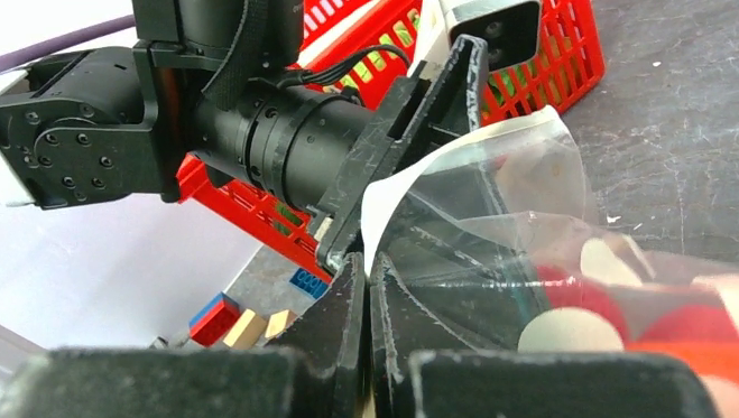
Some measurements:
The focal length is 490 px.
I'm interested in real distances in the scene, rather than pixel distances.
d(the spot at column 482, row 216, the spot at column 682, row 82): 41.1 centimetres
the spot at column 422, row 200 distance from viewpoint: 16.2 centimetres
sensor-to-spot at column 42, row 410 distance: 3.2 centimetres
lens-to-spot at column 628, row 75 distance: 50.8 centimetres
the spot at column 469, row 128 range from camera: 18.2 centimetres
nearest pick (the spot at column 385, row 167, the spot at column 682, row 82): The spot at column 385, row 167
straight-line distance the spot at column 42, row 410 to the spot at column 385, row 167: 14.9 centimetres
